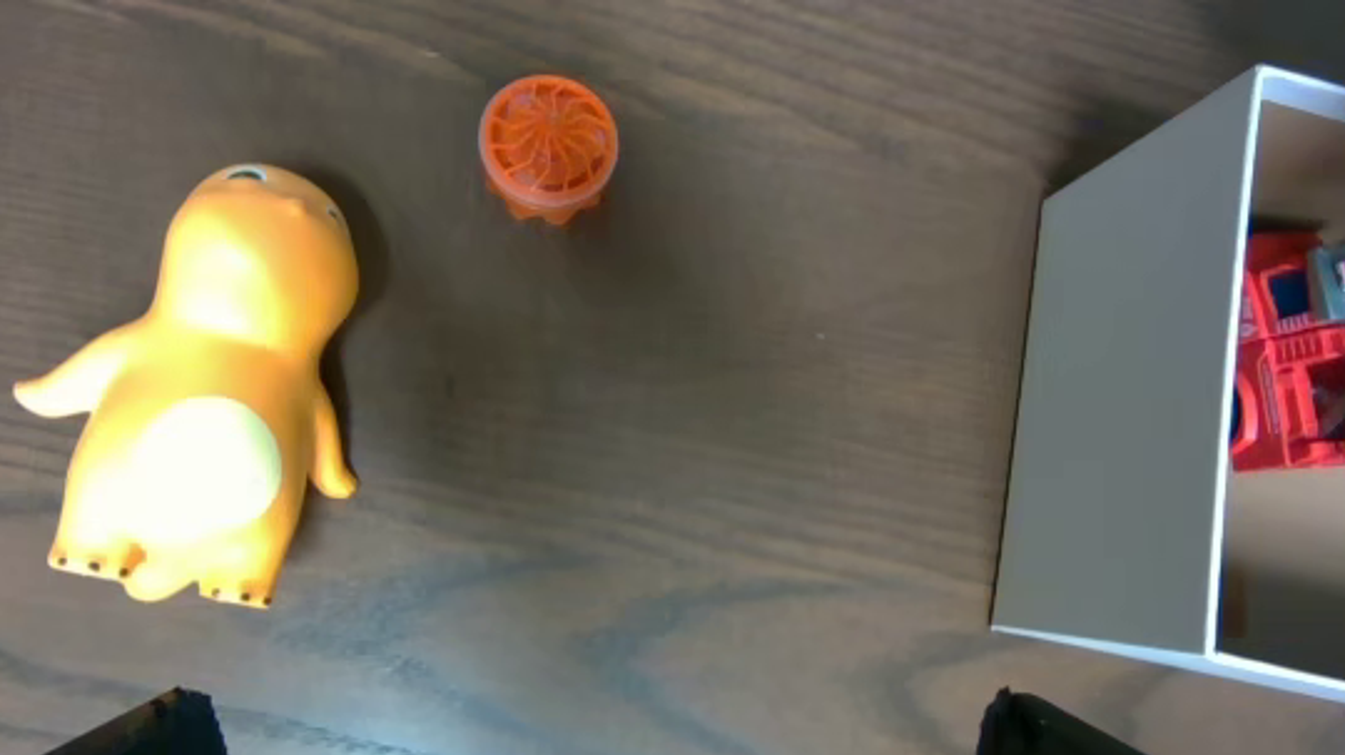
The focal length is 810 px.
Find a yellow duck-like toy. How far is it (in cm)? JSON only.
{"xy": [205, 447], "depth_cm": 23.0}
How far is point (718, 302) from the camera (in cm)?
32.4
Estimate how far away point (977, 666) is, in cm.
31.9
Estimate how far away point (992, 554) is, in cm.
32.6
